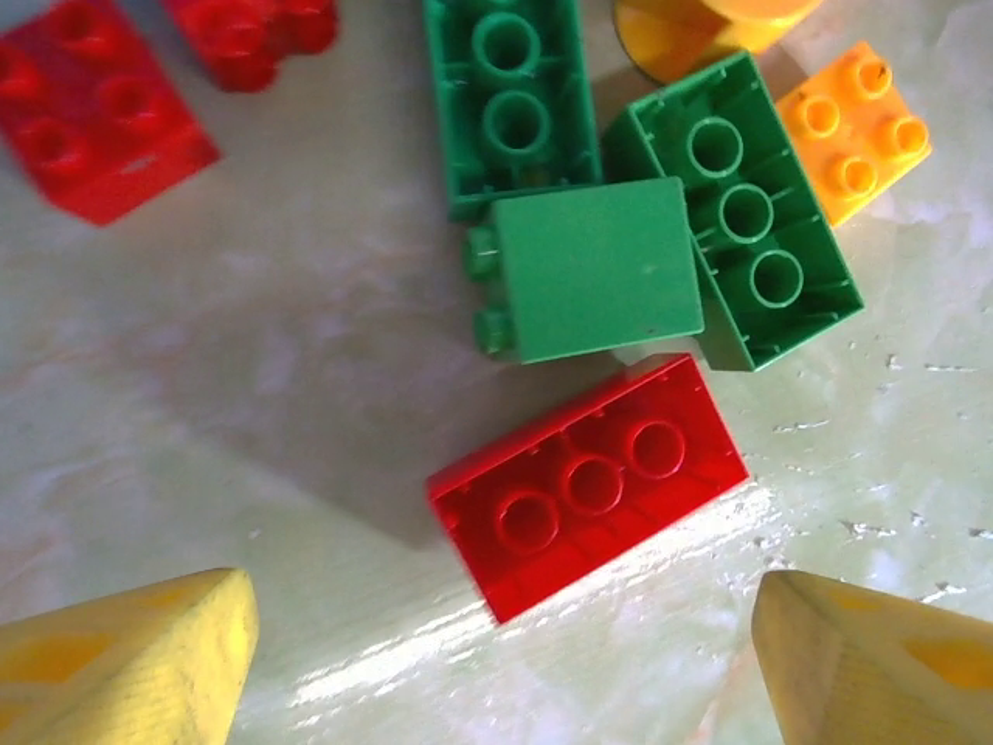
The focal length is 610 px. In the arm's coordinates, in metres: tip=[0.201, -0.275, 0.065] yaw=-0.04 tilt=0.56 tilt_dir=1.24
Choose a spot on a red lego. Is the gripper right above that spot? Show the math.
Red lego: pixel (550, 503)
Where the gripper would land: (476, 516)
Offset right in the picture ≈ 0.015 m
Offset up in the picture ≈ 0.003 m
Picture right, in the arm's axes = (cos(yaw), sin(yaw)) = (cos(-0.04), sin(-0.04)) = (0.999, -0.040)
Picture up, in the arm's axes = (-sin(yaw), cos(yaw)) = (0.040, 0.999)
Move = offset right × picture right + offset up × picture up = 0.015 × (0.999, -0.040) + 0.003 × (0.040, 0.999) = (0.015, 0.002) m
Target = tip + move = (0.201, -0.275) + (0.015, 0.002) = (0.216, -0.273) m
Length of the move = √(0.015² + 0.002²) = 0.015 m
Lined up (within 0.02 m)? 0.015 < 0.02, so yes
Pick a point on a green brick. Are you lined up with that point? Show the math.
Green brick: pixel (778, 286)
Where the gripper would land: (476, 516)
Offset right in the picture ≈ 0.068 m
Offset up in the picture ≈ 0.051 m
Picture right, in the arm's axes = (cos(yaw), sin(yaw)) = (cos(-0.04), sin(-0.04)) = (0.999, -0.040)
Picture up, in the arm's axes = (-sin(yaw), cos(yaw)) = (0.040, 0.999)
Move = offset right × picture right + offset up × picture up = 0.068 × (0.999, -0.040) + 0.051 × (0.040, 0.999) = (0.070, 0.048) m
Target = tip + move = (0.201, -0.275) + (0.070, 0.048) = (0.271, -0.227) m
Length of the move = √(0.070² + 0.048²) = 0.085 m
Lined up (within 0.02 m)? 0.085 ≥ 0.02, so no
